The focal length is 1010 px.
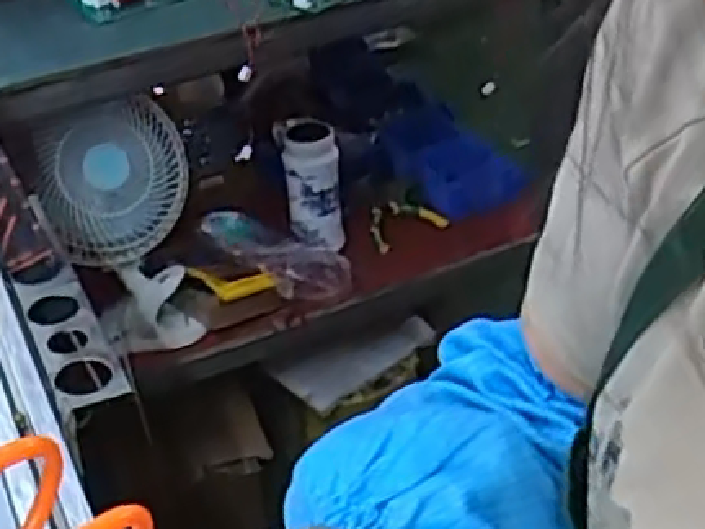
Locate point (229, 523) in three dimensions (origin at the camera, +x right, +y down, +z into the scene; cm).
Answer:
(-15.8, 33.1, 128.1)

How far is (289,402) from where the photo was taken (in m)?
1.405

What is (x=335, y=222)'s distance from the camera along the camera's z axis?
135.3 centimetres

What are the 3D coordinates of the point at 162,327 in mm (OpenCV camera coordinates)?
(-236, 78, 1242)

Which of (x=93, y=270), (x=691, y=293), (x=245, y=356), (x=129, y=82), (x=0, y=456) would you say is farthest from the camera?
(x=245, y=356)

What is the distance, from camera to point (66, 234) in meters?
1.122

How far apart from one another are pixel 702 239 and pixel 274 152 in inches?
50.51

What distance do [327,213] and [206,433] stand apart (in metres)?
0.333

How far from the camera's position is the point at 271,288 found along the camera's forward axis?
1.267 meters

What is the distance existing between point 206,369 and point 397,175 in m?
0.461

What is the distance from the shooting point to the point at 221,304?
1246 mm

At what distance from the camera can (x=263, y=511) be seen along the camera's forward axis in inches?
51.01

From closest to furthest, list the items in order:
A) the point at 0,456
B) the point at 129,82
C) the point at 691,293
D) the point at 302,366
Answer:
the point at 691,293
the point at 0,456
the point at 129,82
the point at 302,366

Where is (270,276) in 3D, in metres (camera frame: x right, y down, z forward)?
(-0.103, 0.015, 1.256)

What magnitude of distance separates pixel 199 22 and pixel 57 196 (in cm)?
24.8

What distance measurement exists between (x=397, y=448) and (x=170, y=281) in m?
0.919

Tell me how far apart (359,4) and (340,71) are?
795 millimetres

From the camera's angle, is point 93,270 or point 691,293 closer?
point 691,293

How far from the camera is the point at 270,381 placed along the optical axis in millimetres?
1406

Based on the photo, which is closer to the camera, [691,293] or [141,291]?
[691,293]

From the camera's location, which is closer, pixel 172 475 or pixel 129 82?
pixel 129 82

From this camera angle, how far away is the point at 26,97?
3.178 feet

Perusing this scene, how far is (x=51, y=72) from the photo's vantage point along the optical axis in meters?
0.965
